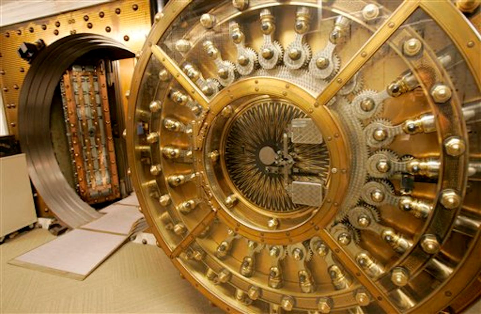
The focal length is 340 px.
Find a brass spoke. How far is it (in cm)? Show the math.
Location: (180, 76)
Opposite edges: (152, 45), (208, 107)
Size in the image = √((208 − 152)² + (107 − 45)²) = 84 px
Real size ≈ 46.1 cm
Depth = focal length × real size / size in the image = 340 × 46.1 / 84 = 186.6 cm
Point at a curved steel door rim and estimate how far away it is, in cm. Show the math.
Location: (41, 122)
Opposite edges: (54, 214), (63, 38)
Size in the image = √((63 − 54)² + (214 − 38)²) = 176 px
Real size ≈ 185.1 cm
Depth = focal length × real size / size in the image = 340 × 185.1 / 176 = 357.6 cm
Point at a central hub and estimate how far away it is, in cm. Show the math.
Location: (273, 160)
Opposite edges: (239, 80), (304, 238)
Size in the image = √((304 − 239)² + (238 − 80)²) = 171 px
Real size ≈ 88.4 cm
Depth = focal length × real size / size in the image = 340 × 88.4 / 171 = 175.8 cm
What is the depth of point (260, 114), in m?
1.783
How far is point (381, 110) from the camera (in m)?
1.518
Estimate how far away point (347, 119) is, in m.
1.542
